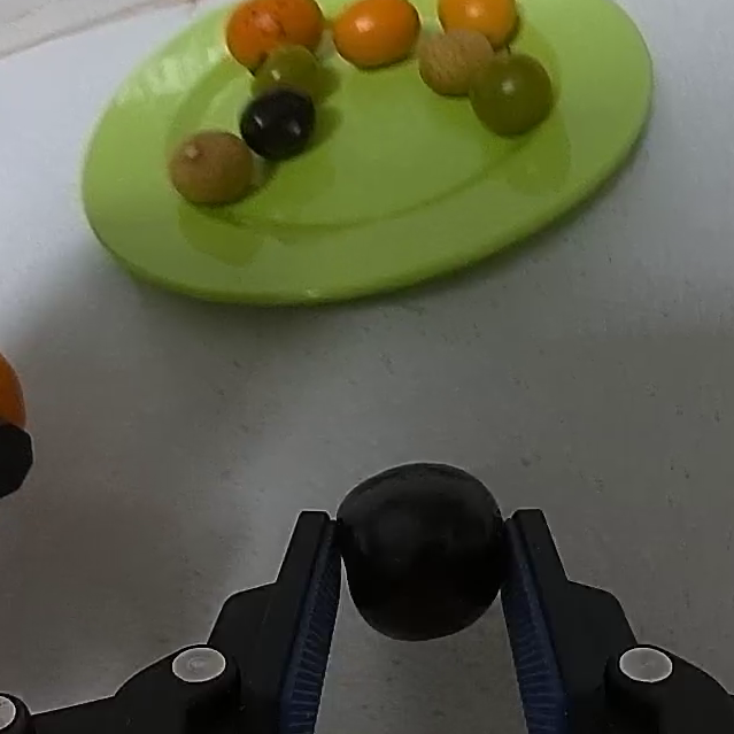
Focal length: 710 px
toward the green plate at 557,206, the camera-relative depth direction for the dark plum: farther
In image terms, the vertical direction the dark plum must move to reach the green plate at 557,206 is up.
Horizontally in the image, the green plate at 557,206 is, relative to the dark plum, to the right.
